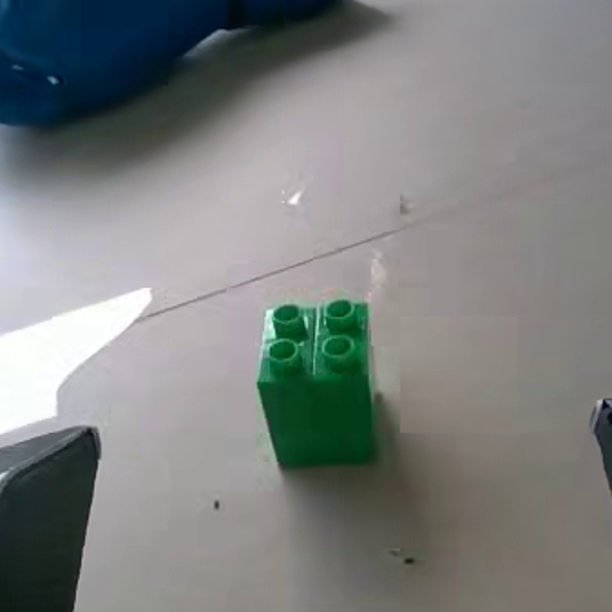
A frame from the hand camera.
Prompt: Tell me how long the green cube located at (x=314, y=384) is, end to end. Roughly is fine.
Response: 47 mm

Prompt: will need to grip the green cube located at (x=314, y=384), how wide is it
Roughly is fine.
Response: 30 mm

